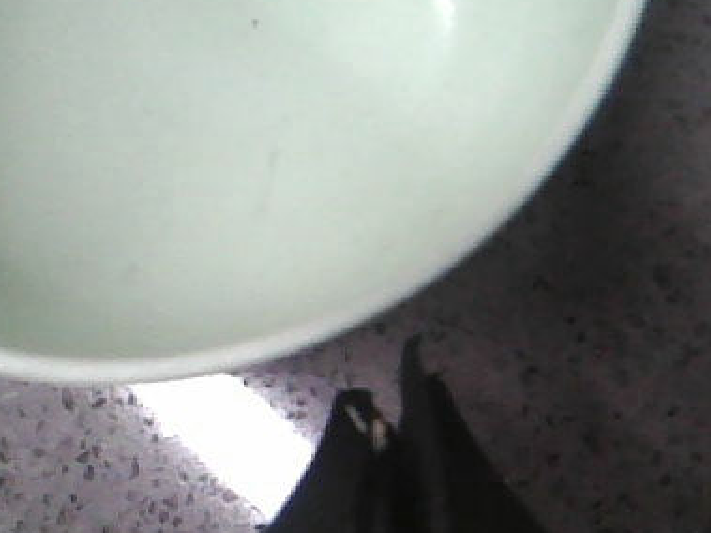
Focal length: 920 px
Work out how far the point at (501, 511) is from the camera's viewpoint. In cm, please. Answer: 8.4 cm
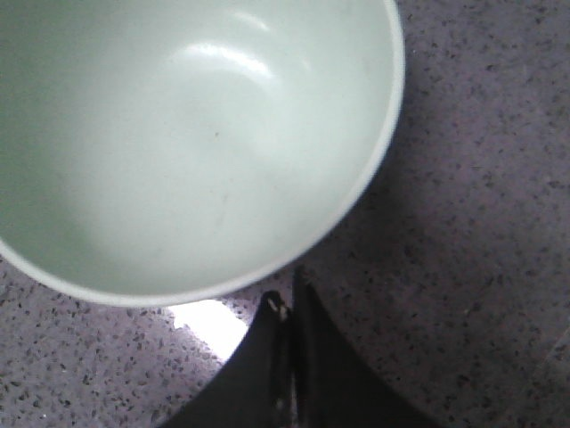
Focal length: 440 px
Work out how far the point at (430, 191) is from the camera's viewpoint. In cm, please. Answer: 16.7 cm
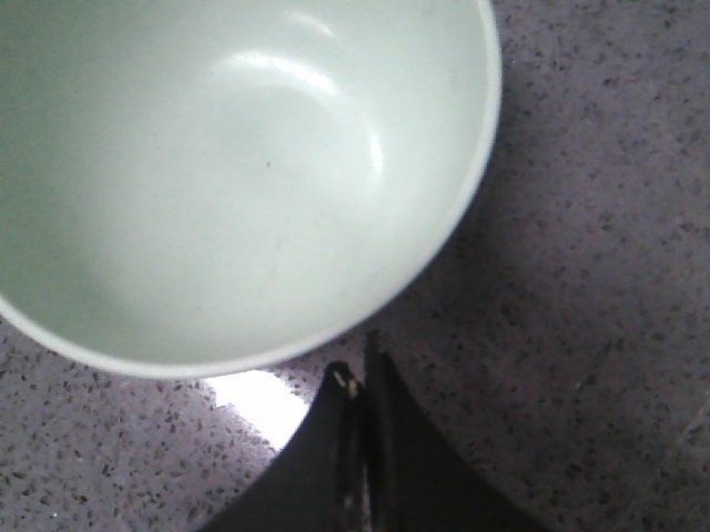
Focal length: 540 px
Work out how far the point at (193, 34) is from the camera's viewpoint. In cm, please. Answer: 17.2 cm
